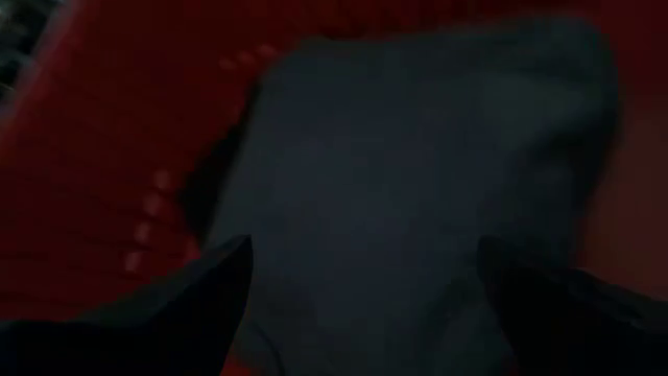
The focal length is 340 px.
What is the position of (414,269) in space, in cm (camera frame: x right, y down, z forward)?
(3.5, 3.6, 15.0)

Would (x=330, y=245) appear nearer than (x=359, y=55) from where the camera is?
Yes

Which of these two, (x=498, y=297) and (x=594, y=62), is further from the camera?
(x=594, y=62)

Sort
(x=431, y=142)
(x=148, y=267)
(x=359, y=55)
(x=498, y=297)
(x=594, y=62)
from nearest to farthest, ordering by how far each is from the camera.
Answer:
(x=498, y=297) → (x=594, y=62) → (x=431, y=142) → (x=359, y=55) → (x=148, y=267)

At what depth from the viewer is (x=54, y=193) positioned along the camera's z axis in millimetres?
300

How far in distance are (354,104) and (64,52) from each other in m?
0.279

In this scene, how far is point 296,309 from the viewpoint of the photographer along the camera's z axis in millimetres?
208

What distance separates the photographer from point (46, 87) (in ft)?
0.976

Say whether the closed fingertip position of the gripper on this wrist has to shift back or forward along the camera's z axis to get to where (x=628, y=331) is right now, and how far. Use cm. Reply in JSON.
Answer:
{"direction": "back", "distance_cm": 5.2}

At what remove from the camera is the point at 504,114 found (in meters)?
0.141

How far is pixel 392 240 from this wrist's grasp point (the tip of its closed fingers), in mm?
61

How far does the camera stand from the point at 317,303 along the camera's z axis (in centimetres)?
19.7

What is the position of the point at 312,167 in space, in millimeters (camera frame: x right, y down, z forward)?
(-17, -16, 244)

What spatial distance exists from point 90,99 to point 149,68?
0.228ft

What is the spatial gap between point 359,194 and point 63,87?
299 millimetres

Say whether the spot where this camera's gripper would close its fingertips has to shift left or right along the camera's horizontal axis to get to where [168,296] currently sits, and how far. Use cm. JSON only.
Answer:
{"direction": "left", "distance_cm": 4.3}

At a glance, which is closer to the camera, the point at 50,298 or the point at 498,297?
the point at 498,297

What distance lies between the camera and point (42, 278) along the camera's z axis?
29.1 cm

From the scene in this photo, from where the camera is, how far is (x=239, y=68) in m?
0.400

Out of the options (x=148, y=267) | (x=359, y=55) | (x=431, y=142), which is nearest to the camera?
(x=431, y=142)

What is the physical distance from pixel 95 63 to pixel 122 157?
0.305 feet

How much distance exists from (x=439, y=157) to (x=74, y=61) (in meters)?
0.347

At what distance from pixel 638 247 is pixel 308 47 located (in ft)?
0.923

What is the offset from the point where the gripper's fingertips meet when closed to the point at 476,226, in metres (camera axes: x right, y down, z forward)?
(0.044, -0.004, 0.023)

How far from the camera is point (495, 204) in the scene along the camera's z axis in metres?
0.129

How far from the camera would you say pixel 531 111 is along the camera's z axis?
0.434 ft

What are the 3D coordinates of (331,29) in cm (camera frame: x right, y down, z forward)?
(-0.5, -15.0, 31.7)
